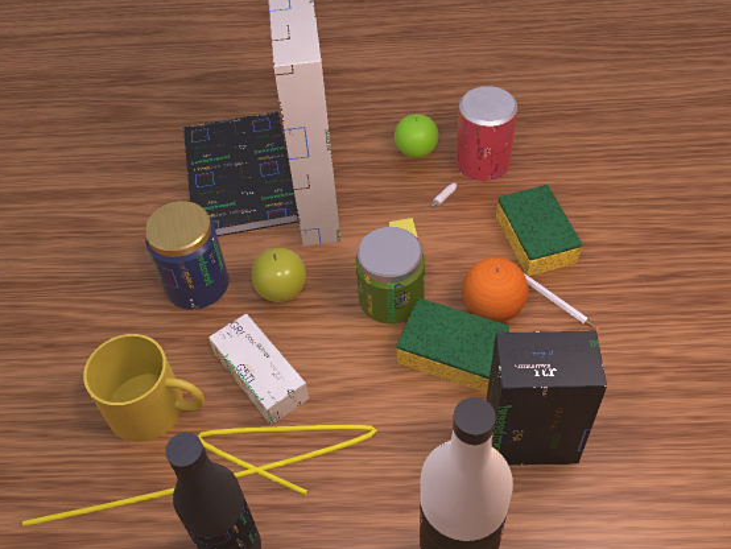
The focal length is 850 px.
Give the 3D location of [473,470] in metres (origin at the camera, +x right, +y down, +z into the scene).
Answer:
(0.082, 0.150, 0.651)

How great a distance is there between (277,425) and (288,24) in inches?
17.27

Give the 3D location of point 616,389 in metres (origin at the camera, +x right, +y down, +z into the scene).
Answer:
(0.282, 0.130, 0.957)

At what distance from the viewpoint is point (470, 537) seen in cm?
70.5

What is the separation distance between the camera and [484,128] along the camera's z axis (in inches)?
42.25

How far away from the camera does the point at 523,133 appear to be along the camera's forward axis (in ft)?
3.960

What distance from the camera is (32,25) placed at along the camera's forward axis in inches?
55.63

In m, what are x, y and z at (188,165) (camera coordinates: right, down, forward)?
(-0.246, -0.151, 1.177)

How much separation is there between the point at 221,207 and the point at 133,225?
0.122 m

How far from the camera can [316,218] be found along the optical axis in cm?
106.1

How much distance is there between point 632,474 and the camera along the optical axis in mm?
897

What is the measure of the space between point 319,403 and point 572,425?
28.5 centimetres

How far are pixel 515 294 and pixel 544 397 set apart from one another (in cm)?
20.2

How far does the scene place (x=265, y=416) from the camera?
946 millimetres

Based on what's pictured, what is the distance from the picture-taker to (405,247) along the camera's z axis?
0.969m

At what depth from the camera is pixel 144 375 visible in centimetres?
99.1

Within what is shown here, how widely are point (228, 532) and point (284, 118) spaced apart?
43.5cm
